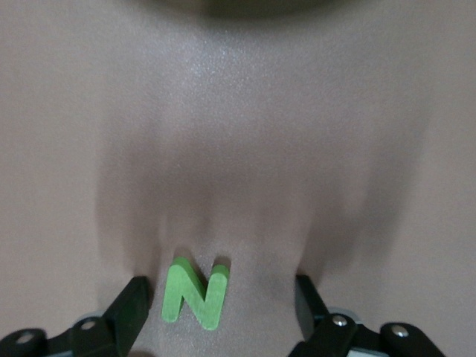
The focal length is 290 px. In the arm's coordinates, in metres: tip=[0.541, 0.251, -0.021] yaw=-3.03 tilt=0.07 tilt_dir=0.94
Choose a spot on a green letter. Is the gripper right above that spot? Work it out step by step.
Green letter: pixel (182, 285)
Going straight down, the gripper lands at: (220, 284)
Offset right in the picture ≈ -0.017 m
Offset up in the picture ≈ 0.012 m
Picture right, in the arm's axes = (cos(yaw), sin(yaw)) = (cos(-3.03), sin(-3.03)) = (-0.994, -0.111)
Picture up, in the arm's axes = (-sin(yaw), cos(yaw)) = (0.111, -0.994)
Move = offset right × picture right + offset up × picture up = -0.017 × (-0.994, -0.111) + 0.012 × (0.111, -0.994) = (0.018, -0.010) m
Target = tip + move = (0.541, 0.251) + (0.018, -0.010) = (0.559, 0.241) m
Distance to move = √(0.018² + (-0.010)²) = 0.021 m
Lined up (within 0.02 m)? 0.021 ≥ 0.02, so no
